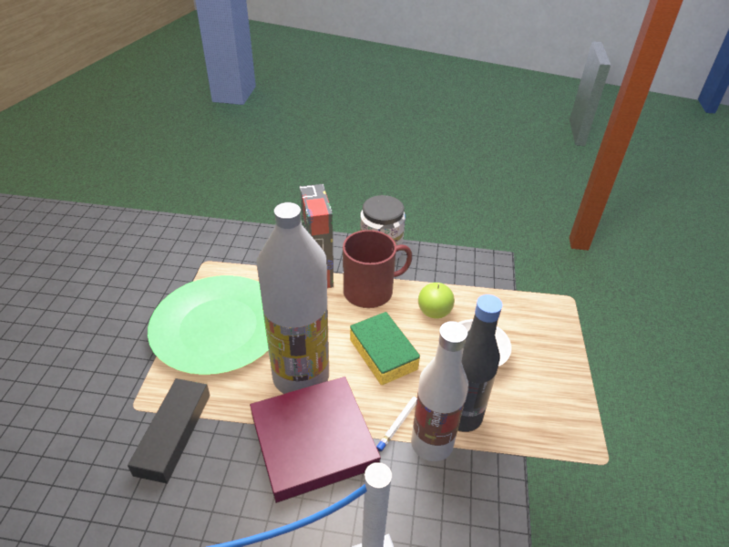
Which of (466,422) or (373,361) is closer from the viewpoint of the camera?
(466,422)

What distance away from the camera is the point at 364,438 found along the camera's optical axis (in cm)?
77.2

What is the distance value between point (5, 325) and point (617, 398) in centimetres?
158.0

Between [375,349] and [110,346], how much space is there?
16.70 inches

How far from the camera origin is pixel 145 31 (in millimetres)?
3706

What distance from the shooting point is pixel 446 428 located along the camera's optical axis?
72.7cm

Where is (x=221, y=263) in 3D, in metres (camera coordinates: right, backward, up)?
(-0.265, -1.067, 0.019)

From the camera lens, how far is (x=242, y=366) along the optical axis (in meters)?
0.872

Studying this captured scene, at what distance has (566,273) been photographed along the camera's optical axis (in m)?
2.120

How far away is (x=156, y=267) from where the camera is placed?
1055mm

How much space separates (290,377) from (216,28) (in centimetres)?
245.4

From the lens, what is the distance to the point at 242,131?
111.60 inches

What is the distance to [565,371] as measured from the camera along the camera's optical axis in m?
0.899

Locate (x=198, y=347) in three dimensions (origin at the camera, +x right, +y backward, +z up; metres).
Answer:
(-0.264, -0.911, -0.118)

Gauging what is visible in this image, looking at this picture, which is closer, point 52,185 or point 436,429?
point 436,429

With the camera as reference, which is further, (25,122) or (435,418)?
(25,122)

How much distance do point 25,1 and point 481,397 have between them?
10.550ft
